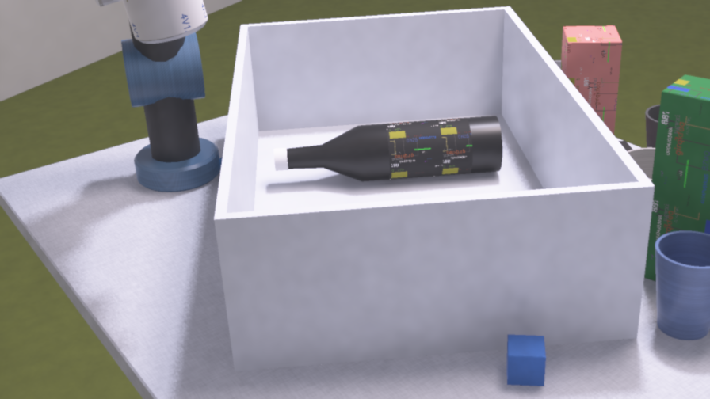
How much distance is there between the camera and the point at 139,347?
94.2cm

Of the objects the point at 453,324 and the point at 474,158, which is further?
the point at 474,158

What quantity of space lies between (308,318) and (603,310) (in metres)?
0.287

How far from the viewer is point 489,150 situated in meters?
1.208

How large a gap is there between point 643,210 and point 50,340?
203.9cm

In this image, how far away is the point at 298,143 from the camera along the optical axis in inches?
53.99

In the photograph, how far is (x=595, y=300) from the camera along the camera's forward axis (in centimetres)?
89.0

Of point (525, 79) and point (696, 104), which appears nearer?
point (696, 104)

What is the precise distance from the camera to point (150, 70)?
118.2 centimetres

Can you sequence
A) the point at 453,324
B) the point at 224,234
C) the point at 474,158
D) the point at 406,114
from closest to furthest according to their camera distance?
the point at 224,234 < the point at 453,324 < the point at 474,158 < the point at 406,114

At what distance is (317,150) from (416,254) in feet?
1.320

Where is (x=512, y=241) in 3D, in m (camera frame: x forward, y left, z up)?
(0.853, -0.146, -0.039)

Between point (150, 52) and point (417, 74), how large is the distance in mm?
419

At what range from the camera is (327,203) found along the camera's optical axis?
1196 millimetres

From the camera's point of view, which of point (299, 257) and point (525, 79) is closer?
point (299, 257)

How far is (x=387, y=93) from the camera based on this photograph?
4.613 feet

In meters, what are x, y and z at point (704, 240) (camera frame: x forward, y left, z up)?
(0.912, -0.347, -0.041)

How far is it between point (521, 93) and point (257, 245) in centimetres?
59.1

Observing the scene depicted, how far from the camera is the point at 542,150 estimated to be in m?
1.195

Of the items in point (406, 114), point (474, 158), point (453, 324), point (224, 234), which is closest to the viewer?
point (224, 234)

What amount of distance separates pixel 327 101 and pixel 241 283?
0.601 meters

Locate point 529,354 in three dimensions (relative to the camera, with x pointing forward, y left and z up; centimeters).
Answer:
(84.5, -16.1, -14.3)

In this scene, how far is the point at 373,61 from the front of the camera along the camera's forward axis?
54.38 inches
